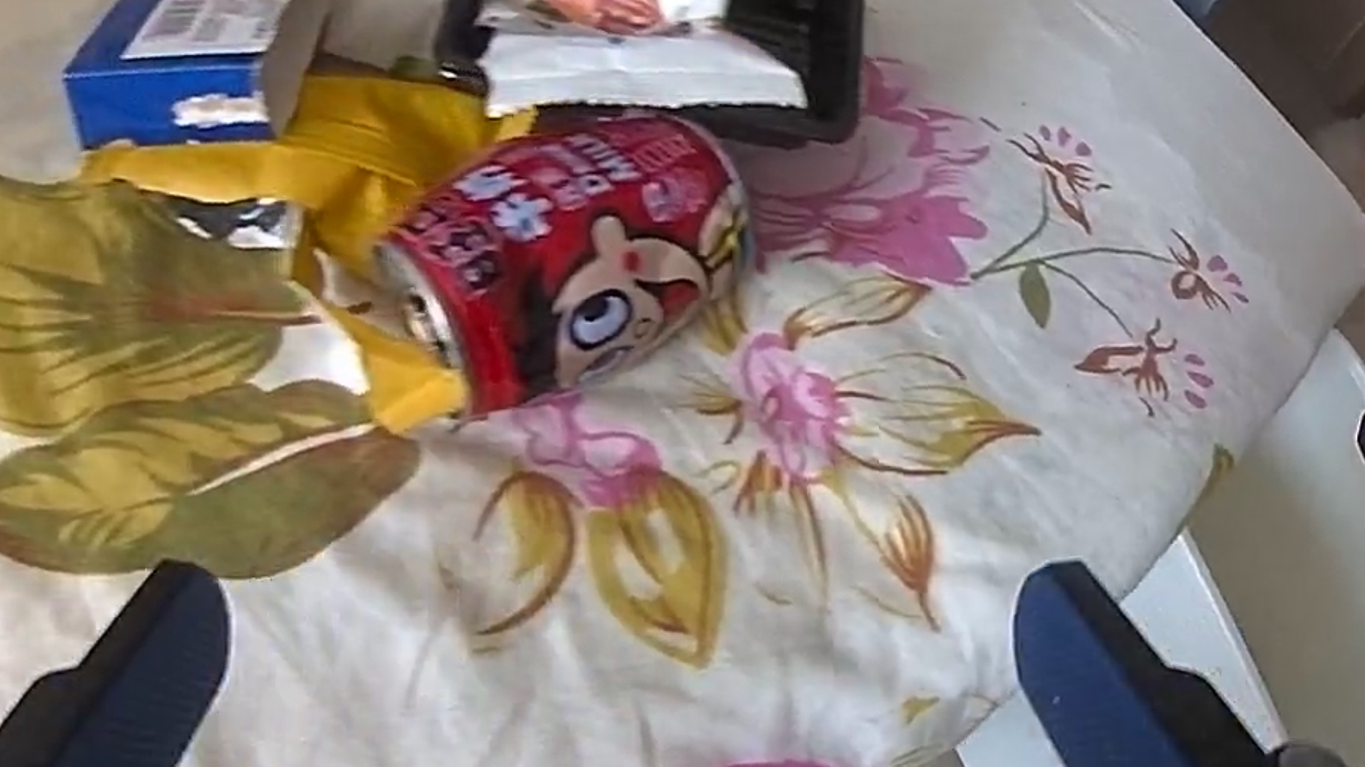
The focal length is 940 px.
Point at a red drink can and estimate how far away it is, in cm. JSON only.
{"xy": [577, 280], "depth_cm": 20.8}
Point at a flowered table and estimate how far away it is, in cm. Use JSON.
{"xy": [813, 570], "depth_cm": 22.8}
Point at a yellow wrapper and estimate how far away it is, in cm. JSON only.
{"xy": [355, 142], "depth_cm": 23.8}
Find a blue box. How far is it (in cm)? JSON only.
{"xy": [202, 35], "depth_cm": 21.7}
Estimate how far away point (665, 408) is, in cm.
24.3
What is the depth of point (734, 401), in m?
0.250
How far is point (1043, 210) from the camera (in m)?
0.317
